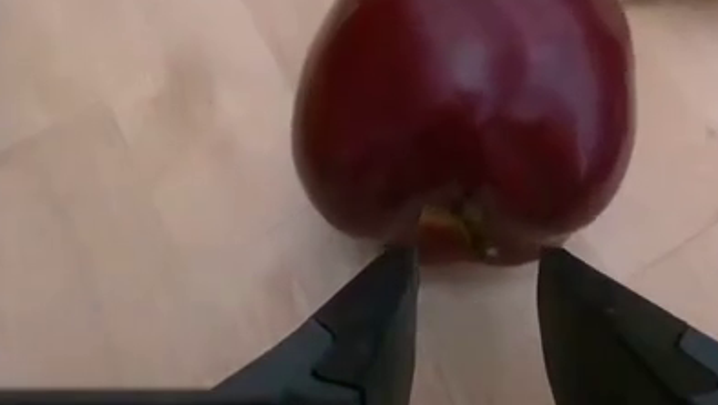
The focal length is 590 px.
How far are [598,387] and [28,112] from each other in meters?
0.167

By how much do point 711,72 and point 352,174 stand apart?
115mm

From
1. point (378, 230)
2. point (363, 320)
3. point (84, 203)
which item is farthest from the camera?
point (84, 203)

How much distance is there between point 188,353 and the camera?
155mm

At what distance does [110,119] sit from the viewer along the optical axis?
0.173m

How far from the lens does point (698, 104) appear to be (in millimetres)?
154

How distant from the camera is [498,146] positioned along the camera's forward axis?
0.100 metres

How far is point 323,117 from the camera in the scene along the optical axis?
0.371 ft

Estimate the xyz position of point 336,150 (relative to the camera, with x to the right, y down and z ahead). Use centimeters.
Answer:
(-0.4, -1.0, 11.2)

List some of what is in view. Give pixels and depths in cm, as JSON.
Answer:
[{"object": "dark red apple", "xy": [463, 73], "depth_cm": 9.8}]

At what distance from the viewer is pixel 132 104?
17.3cm

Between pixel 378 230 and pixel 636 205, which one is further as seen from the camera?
pixel 636 205

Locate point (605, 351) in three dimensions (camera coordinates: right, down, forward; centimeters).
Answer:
(3.2, 1.9, 7.3)

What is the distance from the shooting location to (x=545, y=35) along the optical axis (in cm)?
10.0

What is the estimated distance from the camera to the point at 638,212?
0.490ft

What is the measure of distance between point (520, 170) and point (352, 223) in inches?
1.41

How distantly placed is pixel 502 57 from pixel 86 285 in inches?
4.81

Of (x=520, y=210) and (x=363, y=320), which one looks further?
(x=520, y=210)
